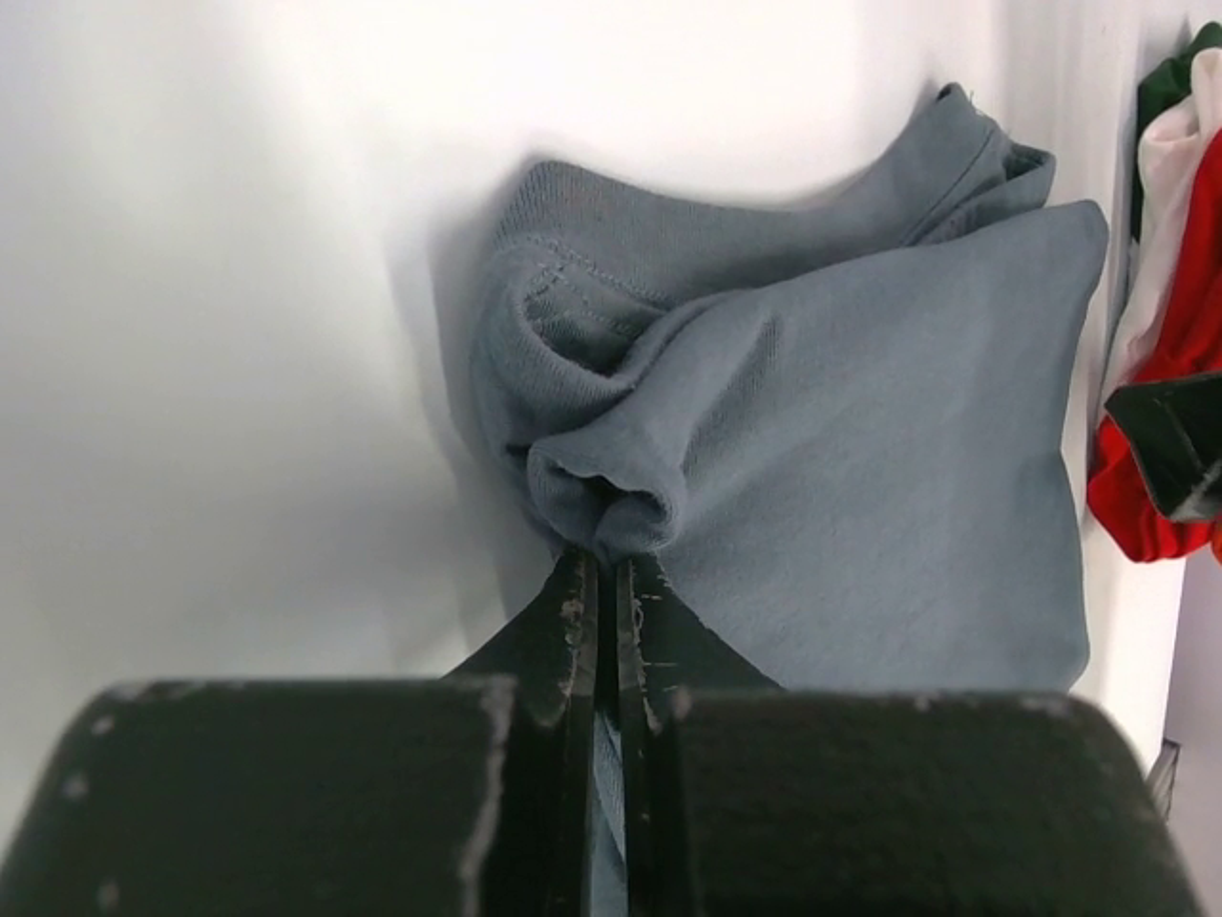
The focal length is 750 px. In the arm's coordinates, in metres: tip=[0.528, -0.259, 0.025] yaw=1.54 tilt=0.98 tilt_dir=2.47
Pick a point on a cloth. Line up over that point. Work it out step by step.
Cloth: pixel (1169, 85)
Going straight down, the gripper lands at: (580, 530)
Gap right in the image ~ 0.363 m
Gap up in the image ~ 0.156 m
Image right, in the arm's axes = (cos(yaw), sin(yaw)) = (cos(1.54), sin(1.54)) = (0.031, 1.000)
Image up, in the arm's axes = (-sin(yaw), cos(yaw)) = (-1.000, 0.031)
Move = gap right * image right + gap up * image up = 0.363 * (0.031, 1.000) + 0.156 * (-1.000, 0.031) = (-0.145, 0.368) m
New position = tip + move = (0.528, -0.259) + (-0.145, 0.368) = (0.383, 0.109) m
Length of the move = sqrt((-0.145)**2 + 0.368**2) = 0.396 m
Lined up before the move (within 0.02 m)? 0.396 >= 0.02, so no
